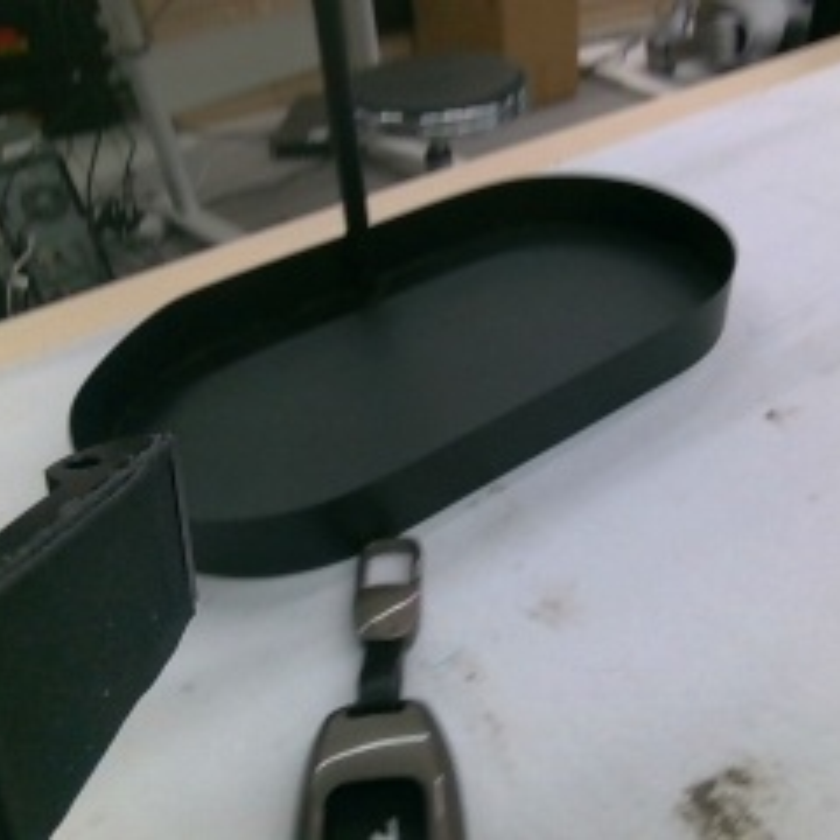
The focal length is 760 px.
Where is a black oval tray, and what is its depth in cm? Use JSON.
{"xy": [358, 376], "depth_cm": 33.8}
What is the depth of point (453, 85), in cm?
124.7
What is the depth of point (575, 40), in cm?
227.0
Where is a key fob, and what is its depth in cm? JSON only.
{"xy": [379, 796], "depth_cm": 18.5}
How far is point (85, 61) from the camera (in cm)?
220.3
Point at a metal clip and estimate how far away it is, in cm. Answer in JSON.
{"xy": [386, 603], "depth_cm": 24.0}
